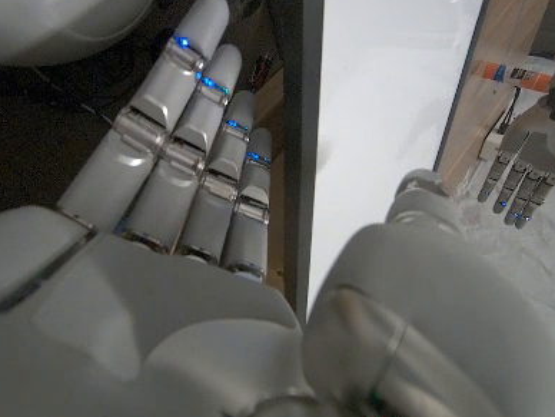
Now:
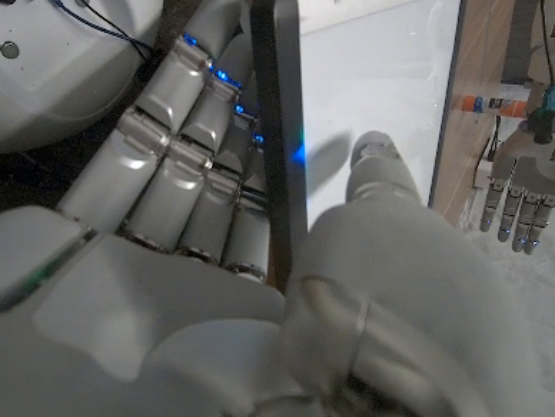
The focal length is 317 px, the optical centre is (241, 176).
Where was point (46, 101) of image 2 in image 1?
[64, 16]
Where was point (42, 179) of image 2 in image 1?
[56, 99]
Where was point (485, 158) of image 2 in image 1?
[496, 130]
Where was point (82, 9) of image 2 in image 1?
out of view
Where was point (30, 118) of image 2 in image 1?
[48, 33]
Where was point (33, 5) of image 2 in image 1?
out of view
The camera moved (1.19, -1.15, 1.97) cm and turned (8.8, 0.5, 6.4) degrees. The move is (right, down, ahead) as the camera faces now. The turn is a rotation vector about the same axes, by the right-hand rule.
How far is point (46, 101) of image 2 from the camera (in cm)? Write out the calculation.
Match in image 1: (64, 16)
Lens distortion: small, but non-square pixels can throw off triangulation
Depth ≈ 63.5 cm
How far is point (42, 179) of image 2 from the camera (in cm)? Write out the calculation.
Match in image 1: (56, 99)
Lens distortion: small, but non-square pixels can throw off triangulation
Depth ≈ 96.9 cm
